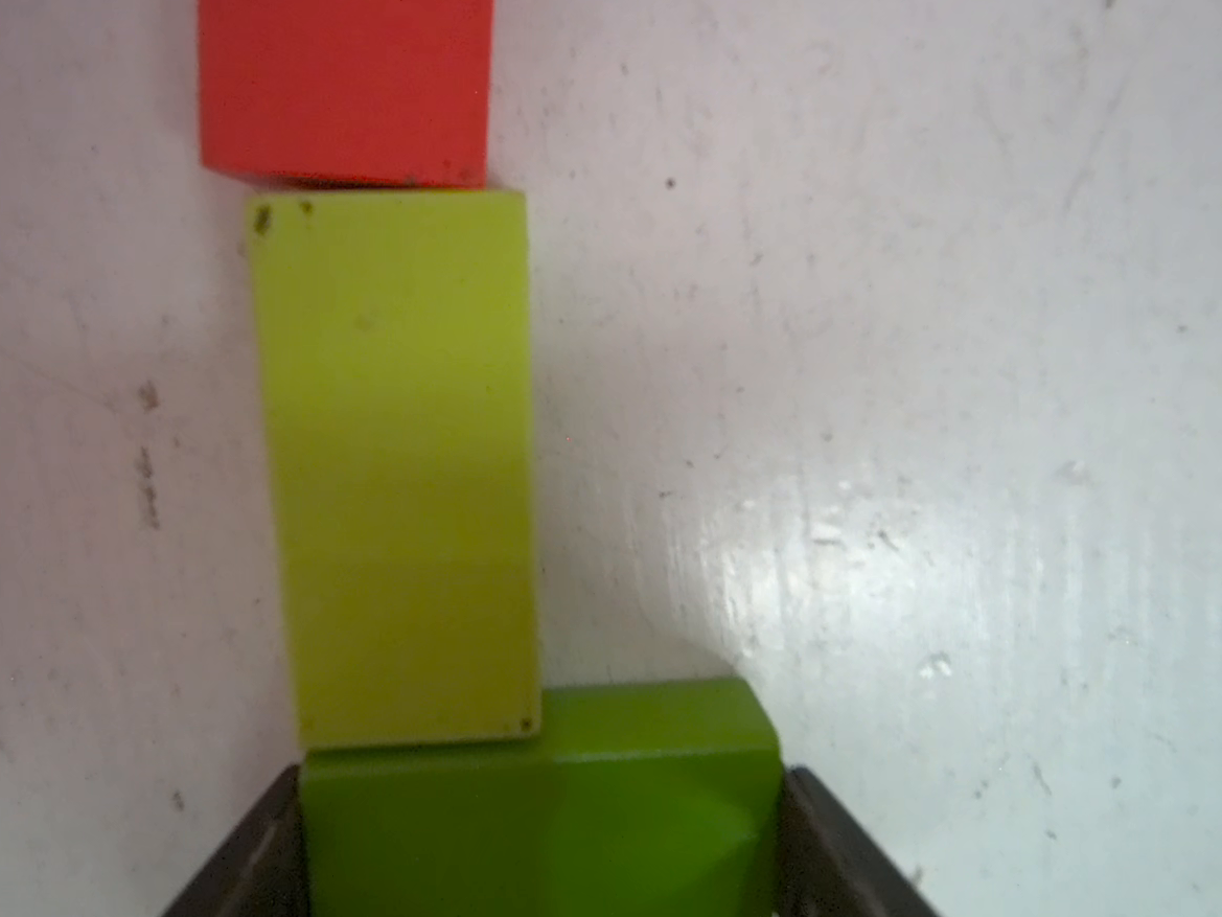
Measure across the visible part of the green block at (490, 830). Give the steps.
Real span ≈ 5.8 cm
Edge pixels: (308, 847), (774, 805)
Span in the image = sqrt((774 - 308)^2 + (847 - 805)^2) = 468 px
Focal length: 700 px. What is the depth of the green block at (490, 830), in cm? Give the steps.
Depth = focal length * real span / span in the image = 700 * 5.8 / 468 = 8.7 cm
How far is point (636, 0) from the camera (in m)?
0.083
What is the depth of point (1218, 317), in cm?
9.5
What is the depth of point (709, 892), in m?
0.089
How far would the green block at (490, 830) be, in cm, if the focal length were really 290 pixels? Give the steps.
Depth = focal length * real span / span in the image = 290 * 5.8 / 468 = 3.6 cm
